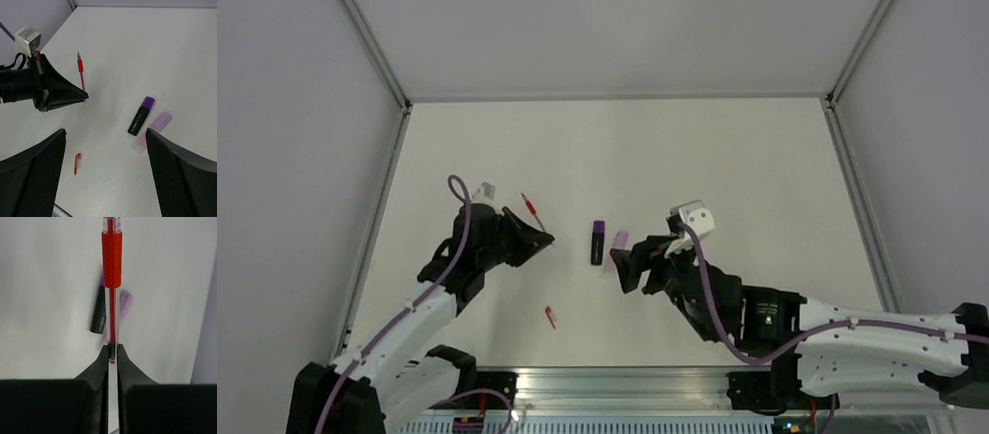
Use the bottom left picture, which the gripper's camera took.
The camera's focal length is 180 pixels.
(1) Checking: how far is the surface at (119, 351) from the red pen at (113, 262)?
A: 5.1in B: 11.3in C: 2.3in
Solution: C
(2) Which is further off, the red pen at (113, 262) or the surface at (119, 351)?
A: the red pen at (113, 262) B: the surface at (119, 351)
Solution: B
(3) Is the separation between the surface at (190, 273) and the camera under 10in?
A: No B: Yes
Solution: A
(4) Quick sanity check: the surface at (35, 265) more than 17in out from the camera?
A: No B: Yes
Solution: A
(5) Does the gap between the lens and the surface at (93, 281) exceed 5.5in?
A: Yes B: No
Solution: A
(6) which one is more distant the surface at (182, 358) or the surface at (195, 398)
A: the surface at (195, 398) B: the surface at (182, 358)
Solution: B
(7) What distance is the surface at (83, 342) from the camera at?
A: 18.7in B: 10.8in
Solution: B
